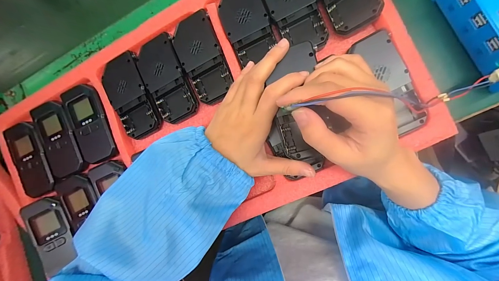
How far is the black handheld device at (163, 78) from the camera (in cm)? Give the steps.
Edges: (149, 41), (184, 120)
True size: about 11.9 cm
Apparent size = sqrt((184 - 149)^2 + (120 - 41)^2) = 86 px
Focal length: about 210 px
Distance from the camera = focal length * true size / apparent size = 210 * 11.9 / 86 = 29.1 cm
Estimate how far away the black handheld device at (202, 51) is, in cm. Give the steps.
Edges: (186, 17), (219, 101)
True size: about 12.0 cm
Apparent size = sqrt((219 - 186)^2 + (101 - 17)^2) = 90 px
Distance from the camera = focal length * true size / apparent size = 210 * 12.0 / 90 = 28.0 cm
